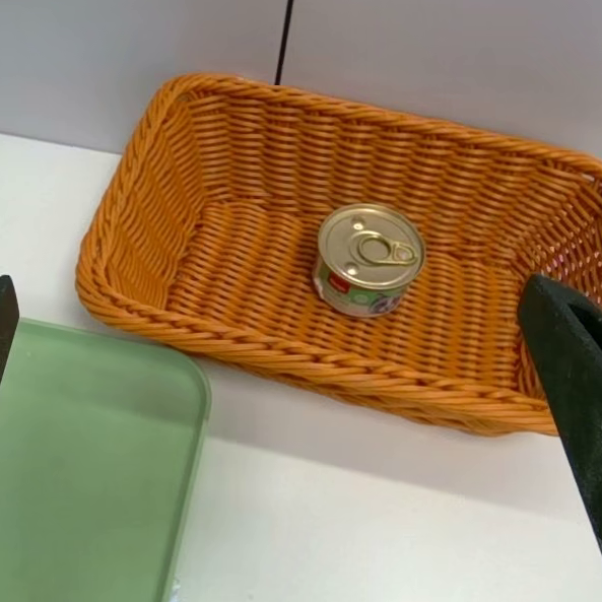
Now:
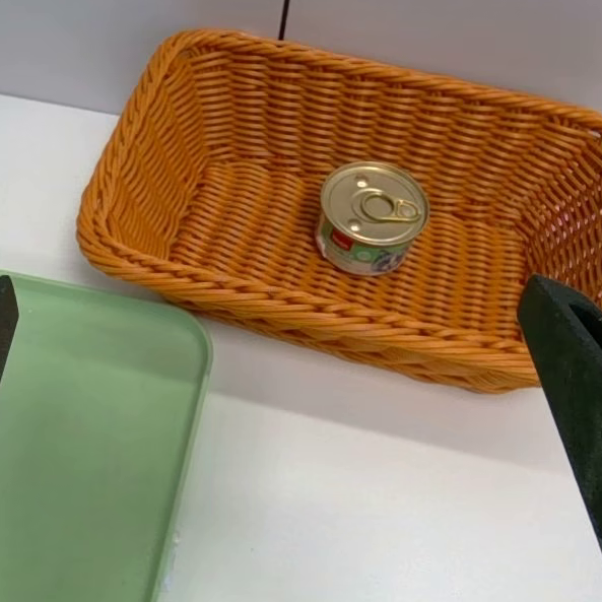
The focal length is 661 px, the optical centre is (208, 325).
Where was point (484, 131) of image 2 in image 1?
[479, 173]
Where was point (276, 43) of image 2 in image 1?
[273, 87]
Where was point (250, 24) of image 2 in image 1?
[246, 69]
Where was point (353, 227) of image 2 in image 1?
[350, 271]
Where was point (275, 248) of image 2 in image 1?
[273, 289]
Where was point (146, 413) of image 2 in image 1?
[145, 458]
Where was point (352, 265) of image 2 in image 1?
[349, 307]
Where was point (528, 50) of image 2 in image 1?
[521, 95]
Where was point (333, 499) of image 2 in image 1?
[332, 545]
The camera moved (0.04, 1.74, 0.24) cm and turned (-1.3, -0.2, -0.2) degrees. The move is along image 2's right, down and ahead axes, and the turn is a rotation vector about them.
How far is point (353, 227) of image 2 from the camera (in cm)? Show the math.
Same point in image 1: (350, 271)
Lens distortion: small
With the camera's turn undone = (350, 271) rotated by (1.3, 0.2, 0.2) degrees = (353, 256)
Parallax in y = 256 - 227 = 29 px
Pixels from centre = 256 - 325 = -69 px
Depth = (focal length × move down - pixels from centre × move ahead) / parallax = (661 × 1.74 - (-69) × 0.24) / 29 = (1150.14 - (-16.56)) / 29 = 1166.7 / 29 = 40.2 cm
